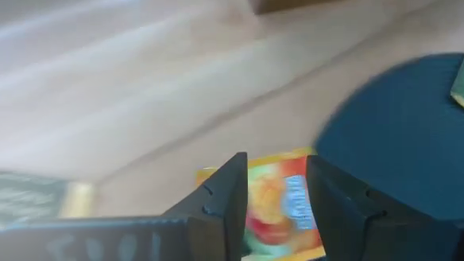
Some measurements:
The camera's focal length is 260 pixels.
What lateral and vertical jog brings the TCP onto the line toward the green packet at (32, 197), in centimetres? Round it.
Left: 13 centimeters, then down: 3 centimeters.
